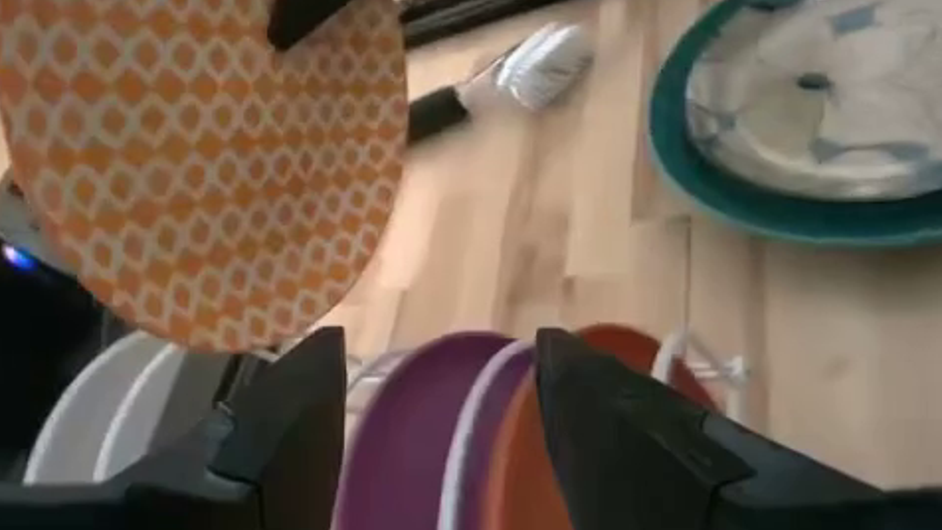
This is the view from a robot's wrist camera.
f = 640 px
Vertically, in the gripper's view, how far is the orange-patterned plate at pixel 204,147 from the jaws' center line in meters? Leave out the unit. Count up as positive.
+0.004
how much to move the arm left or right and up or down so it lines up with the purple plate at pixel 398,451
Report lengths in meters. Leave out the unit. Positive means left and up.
[+0.004, -0.130]
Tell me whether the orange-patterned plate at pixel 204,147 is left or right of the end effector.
left
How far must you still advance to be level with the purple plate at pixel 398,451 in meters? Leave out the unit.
0.139
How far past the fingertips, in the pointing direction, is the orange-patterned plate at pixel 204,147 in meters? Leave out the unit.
0.151
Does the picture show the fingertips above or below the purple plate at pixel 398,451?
above
